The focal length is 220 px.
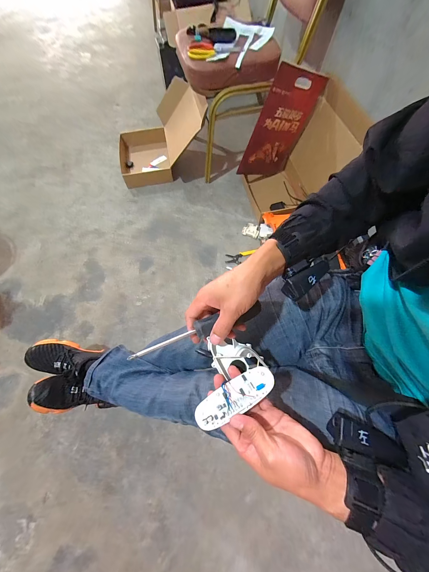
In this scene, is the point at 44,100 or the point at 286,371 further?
the point at 44,100

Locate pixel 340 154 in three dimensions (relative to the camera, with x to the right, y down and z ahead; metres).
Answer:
(0.517, -0.538, 0.922)

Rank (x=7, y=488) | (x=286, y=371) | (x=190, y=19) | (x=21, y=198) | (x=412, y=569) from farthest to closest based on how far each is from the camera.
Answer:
(x=21, y=198) → (x=190, y=19) → (x=7, y=488) → (x=286, y=371) → (x=412, y=569)

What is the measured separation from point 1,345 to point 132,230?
0.69m

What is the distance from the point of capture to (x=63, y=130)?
117.6 cm

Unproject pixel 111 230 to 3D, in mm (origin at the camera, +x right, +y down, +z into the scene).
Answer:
(-484, -259, 1025)

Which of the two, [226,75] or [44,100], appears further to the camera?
[44,100]

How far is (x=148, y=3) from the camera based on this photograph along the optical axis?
1291mm

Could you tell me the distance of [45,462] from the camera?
2.243ft

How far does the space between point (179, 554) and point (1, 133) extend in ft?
6.42

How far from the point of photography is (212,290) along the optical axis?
29.8 cm

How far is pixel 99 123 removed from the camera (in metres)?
1.22

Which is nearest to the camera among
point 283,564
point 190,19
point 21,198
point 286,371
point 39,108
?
point 286,371

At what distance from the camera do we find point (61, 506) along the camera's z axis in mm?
639

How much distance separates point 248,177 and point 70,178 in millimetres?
880

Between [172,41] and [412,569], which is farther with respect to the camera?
[172,41]

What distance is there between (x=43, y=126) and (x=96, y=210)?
63.0 centimetres

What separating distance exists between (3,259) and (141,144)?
2.843 ft

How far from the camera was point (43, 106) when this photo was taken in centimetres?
119.6

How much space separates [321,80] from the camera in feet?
2.62

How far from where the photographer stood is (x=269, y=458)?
0.24m

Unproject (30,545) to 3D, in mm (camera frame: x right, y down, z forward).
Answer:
(-537, 758, 610)

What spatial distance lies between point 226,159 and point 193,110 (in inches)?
9.96
